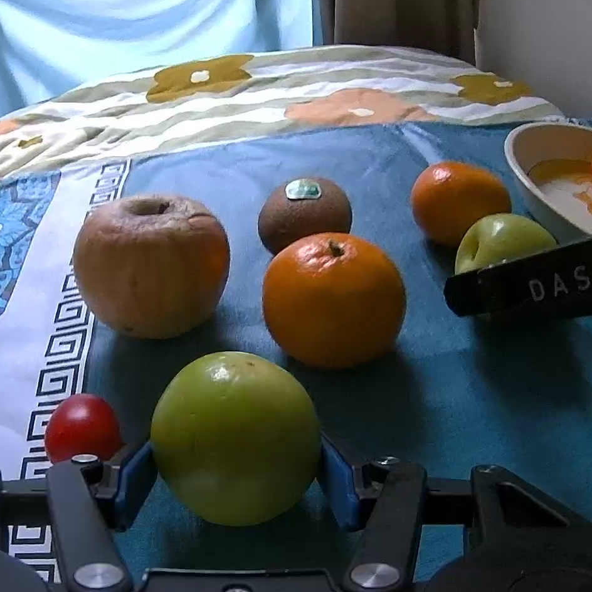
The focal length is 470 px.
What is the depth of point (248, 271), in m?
0.261
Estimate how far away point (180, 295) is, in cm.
20.1
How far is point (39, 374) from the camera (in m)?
0.227
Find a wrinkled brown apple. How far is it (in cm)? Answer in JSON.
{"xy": [152, 258], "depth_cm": 19.2}
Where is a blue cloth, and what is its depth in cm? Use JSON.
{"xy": [41, 12], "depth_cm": 121.6}
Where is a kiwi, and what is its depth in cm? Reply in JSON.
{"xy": [302, 207], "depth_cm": 23.6}
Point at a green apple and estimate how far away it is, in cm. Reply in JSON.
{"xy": [236, 444], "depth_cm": 12.2}
